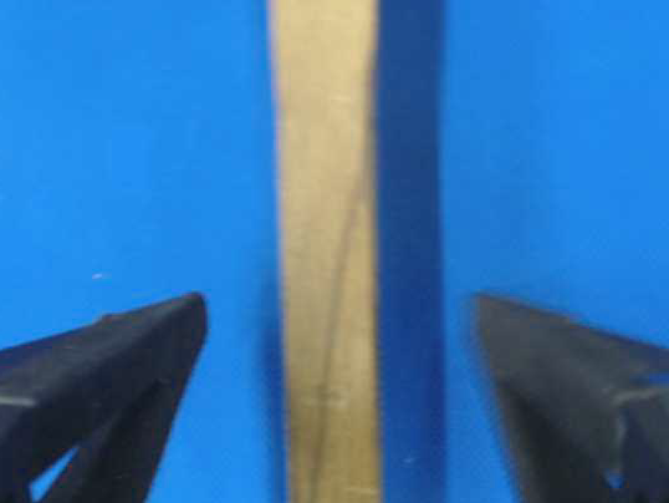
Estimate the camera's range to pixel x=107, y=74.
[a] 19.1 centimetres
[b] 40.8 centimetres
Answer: [a]
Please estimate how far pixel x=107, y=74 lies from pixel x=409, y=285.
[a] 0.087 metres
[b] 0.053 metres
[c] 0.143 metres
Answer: [a]
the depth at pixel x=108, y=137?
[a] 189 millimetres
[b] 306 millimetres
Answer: [a]
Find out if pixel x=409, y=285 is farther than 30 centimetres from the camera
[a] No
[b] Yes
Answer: [a]
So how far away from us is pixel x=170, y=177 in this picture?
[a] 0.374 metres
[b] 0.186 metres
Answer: [b]
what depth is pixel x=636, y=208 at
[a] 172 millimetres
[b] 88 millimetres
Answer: [a]
